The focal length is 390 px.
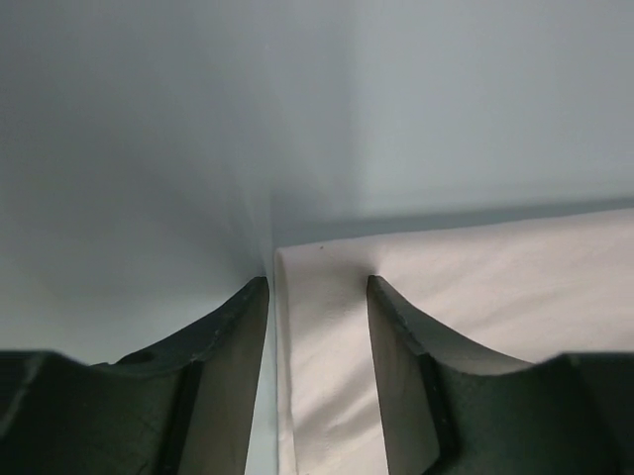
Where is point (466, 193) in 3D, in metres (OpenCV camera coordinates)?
(0.057, -0.017, 0.152)

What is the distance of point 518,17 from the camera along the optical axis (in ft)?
0.40

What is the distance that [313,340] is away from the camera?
6.46 inches

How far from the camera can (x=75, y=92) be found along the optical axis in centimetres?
10.3

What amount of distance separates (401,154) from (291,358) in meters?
0.10

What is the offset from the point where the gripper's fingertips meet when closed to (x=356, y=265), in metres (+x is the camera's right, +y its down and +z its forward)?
(0.016, -0.007, 0.001)

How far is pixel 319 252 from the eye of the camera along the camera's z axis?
0.470ft

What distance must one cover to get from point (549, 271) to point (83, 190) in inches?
7.63

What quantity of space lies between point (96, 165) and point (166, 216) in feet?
0.08

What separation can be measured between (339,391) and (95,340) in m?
0.11

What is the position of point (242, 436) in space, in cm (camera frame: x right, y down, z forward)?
(-2.1, 5.3, 10.3)

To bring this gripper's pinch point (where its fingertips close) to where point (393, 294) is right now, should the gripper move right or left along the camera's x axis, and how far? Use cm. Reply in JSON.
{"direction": "right", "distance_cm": 2.5}

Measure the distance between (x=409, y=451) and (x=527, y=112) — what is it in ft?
0.40

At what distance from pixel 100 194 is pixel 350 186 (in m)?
0.08

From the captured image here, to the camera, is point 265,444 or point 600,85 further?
point 265,444

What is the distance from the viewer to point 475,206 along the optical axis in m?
0.16

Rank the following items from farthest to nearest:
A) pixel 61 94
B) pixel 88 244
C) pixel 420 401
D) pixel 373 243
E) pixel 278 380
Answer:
pixel 278 380 > pixel 373 243 > pixel 88 244 > pixel 61 94 > pixel 420 401

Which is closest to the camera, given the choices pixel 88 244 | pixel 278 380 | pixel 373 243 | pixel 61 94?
pixel 61 94

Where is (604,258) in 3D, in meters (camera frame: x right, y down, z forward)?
(0.139, 0.011, 0.186)

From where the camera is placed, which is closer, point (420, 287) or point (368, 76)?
point (368, 76)

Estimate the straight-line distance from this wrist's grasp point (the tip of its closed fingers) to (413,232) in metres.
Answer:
0.04

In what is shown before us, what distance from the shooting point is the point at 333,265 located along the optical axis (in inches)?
5.82

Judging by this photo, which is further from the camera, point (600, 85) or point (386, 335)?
point (600, 85)

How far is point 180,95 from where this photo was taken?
4.32 inches

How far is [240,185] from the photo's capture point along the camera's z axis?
0.13 metres

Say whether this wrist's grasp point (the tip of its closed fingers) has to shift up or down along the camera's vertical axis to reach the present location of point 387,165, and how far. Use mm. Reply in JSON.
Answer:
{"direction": "up", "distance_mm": 43}

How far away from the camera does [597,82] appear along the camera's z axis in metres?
0.14
